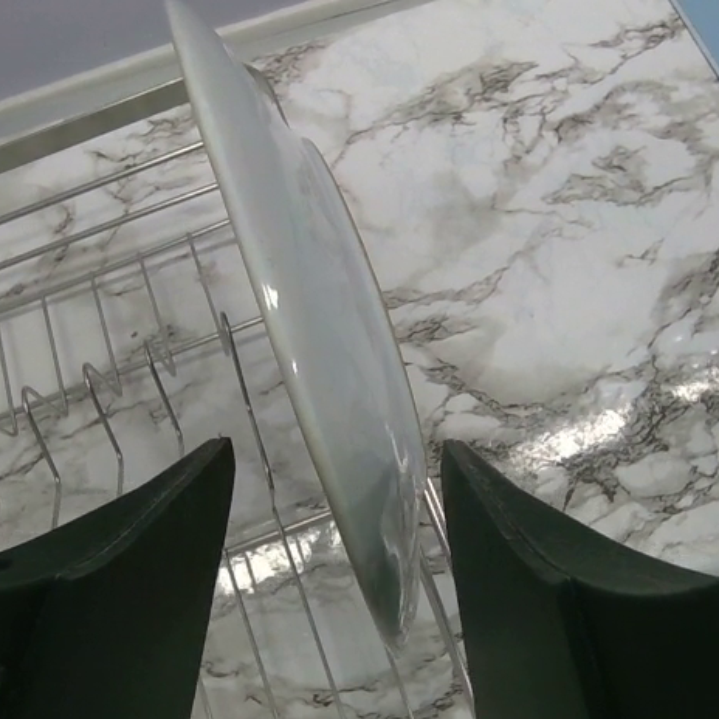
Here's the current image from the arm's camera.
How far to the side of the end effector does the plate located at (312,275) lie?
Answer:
0.4 cm left
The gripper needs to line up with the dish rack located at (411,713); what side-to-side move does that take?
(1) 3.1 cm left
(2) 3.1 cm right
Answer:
2
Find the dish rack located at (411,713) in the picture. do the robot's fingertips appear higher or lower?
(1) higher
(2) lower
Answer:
1
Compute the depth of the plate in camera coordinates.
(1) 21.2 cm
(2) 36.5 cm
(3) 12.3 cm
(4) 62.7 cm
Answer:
3
